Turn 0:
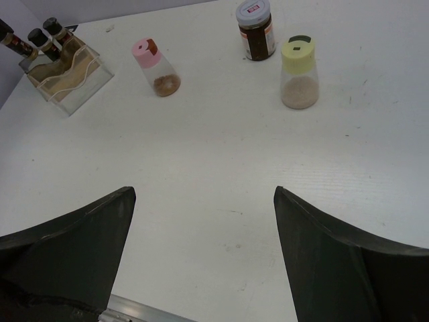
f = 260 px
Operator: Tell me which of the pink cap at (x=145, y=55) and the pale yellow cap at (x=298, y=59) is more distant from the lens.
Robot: The pink cap
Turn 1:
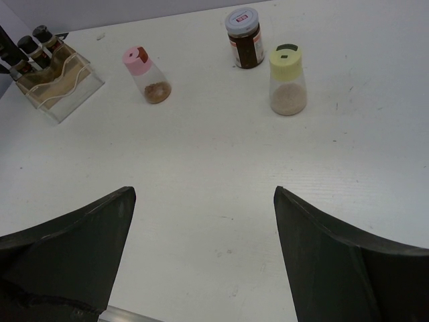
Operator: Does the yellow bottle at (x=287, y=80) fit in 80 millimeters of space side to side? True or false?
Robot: True
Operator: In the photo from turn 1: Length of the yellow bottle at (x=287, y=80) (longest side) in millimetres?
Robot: 115 millimeters
